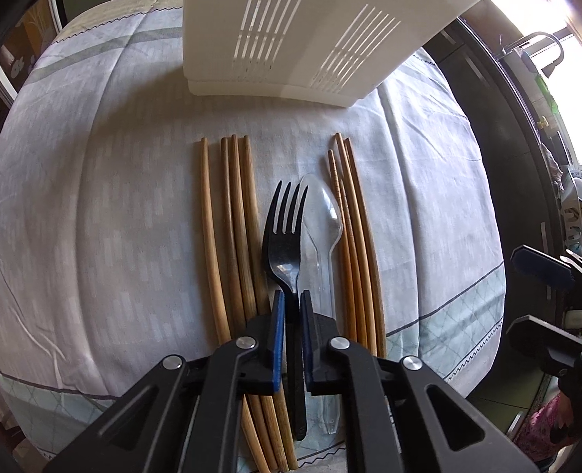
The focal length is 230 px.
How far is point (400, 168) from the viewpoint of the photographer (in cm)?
17.6

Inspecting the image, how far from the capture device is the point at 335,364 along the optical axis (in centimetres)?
7.2

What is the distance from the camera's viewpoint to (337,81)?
0.436 ft

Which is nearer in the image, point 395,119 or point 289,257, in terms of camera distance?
point 289,257

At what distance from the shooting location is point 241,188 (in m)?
0.130

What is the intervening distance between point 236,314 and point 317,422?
99 millimetres

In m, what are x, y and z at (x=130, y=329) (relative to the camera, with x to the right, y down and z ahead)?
(-0.089, 0.051, 0.099)

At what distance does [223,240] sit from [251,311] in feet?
0.135

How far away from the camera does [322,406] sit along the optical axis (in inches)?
5.00

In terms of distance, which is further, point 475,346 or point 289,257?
point 475,346

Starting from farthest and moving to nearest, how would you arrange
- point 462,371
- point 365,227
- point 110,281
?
point 462,371
point 365,227
point 110,281

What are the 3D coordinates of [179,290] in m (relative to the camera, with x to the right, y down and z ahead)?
(-0.060, 0.028, 0.112)

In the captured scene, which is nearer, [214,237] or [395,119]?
[214,237]

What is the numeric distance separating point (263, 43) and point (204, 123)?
6.2cm

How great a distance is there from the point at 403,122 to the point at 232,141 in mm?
166

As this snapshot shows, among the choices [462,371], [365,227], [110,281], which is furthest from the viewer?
[462,371]

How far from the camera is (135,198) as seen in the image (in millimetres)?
110

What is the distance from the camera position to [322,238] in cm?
14.3

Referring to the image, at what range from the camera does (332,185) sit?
15.1 cm

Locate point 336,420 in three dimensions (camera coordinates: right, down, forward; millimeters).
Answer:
(33, 133, 128)

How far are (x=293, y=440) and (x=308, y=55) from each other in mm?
243

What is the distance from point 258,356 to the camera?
75 mm

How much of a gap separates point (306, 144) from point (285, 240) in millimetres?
69
